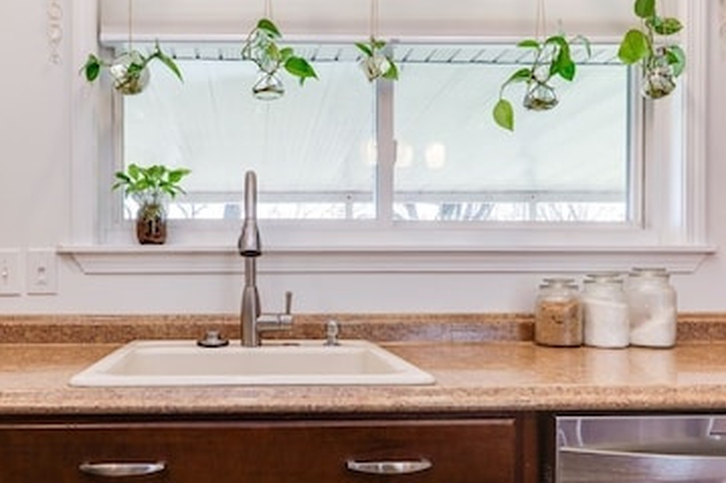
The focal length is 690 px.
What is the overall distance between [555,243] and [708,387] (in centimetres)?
73

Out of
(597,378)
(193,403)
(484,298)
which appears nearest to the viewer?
(193,403)

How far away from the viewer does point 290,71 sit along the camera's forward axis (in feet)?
5.49

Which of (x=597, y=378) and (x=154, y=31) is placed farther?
(x=154, y=31)

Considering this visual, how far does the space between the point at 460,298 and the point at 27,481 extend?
117 cm

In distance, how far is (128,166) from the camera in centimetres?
174

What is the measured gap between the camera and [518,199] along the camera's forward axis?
6.59 ft

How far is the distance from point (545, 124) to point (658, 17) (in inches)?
14.8

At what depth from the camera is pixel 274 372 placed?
1614 mm

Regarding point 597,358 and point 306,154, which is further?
point 306,154

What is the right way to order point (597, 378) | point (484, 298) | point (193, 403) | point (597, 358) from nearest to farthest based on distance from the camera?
point (193, 403), point (597, 378), point (597, 358), point (484, 298)

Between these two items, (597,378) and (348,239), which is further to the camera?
(348,239)

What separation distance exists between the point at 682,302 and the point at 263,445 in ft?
4.34

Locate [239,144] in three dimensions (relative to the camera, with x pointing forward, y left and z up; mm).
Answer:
(1864, 341, 265)

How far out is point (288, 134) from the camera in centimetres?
189

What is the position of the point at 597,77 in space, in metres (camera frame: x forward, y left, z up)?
(2.06, -0.64, 0.45)

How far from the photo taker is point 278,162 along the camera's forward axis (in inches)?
74.0

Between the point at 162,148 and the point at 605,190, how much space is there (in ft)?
4.08

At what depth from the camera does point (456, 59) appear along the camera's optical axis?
1971mm

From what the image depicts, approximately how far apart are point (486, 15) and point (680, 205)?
2.38 feet

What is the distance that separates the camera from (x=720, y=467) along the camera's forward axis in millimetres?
1249

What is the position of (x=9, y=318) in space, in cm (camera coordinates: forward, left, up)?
(162, 89, -19)

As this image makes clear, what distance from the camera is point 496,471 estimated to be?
1187 mm
